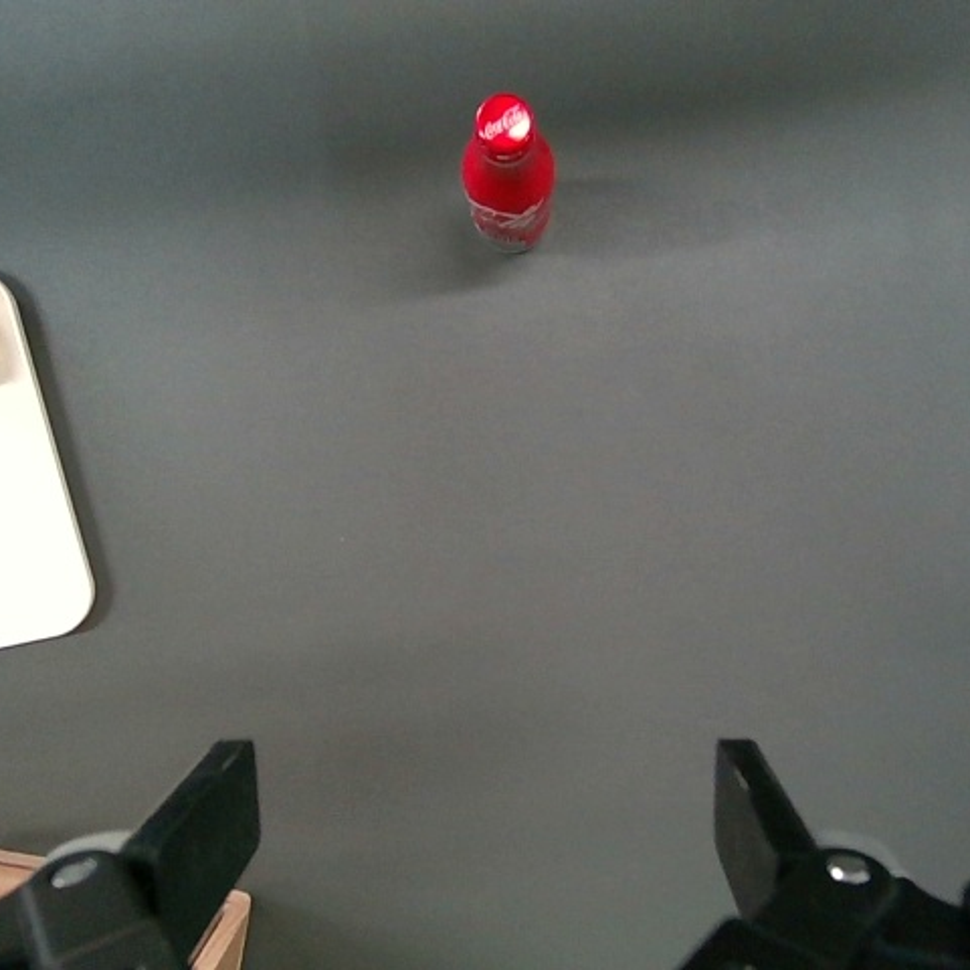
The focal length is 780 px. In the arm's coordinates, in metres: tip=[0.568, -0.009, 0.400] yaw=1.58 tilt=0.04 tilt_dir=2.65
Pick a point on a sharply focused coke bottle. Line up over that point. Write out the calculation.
Sharply focused coke bottle: pixel (506, 156)
Going straight down, the gripper lands at: (505, 507)
Gap right in the picture ≈ 0.007 m
Gap up in the picture ≈ 0.188 m
Picture right, in the arm's axes = (cos(yaw), sin(yaw)) = (cos(1.58), sin(1.58)) = (-0.009, 1.000)
Picture up, in the arm's axes = (-sin(yaw), cos(yaw)) = (-1.000, -0.009)
Move = gap right × picture right + gap up × picture up = 0.007 × (-0.009, 1.000) + 0.188 × (-1.000, -0.009) = (-0.188, 0.005) m
New position = tip + move = (0.568, -0.009) + (-0.188, 0.005) = (0.380, -0.004) m
Distance to move = √((-0.188)² + 0.005²) = 0.188 m
Lined up to begin with (within 0.02 m)? 0.188 ≥ 0.02, so no
